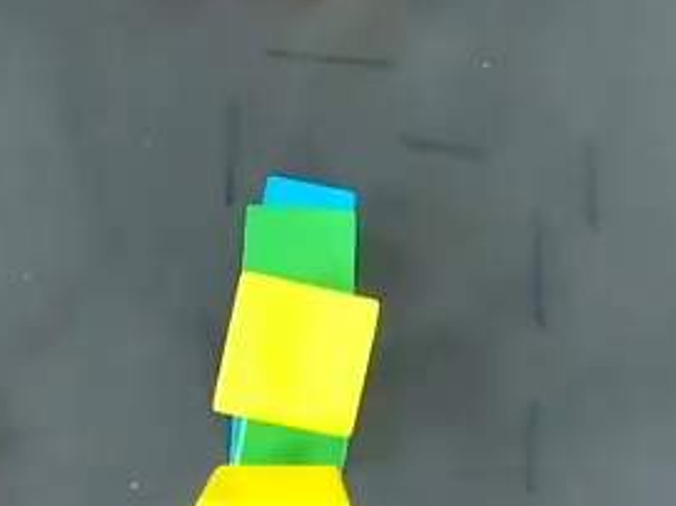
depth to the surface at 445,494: 19.4 centimeters
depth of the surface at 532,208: 21.9 centimeters
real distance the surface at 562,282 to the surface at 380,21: 13.9 centimeters
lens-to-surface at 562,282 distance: 21.6 centimeters
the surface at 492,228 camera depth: 21.4 centimeters
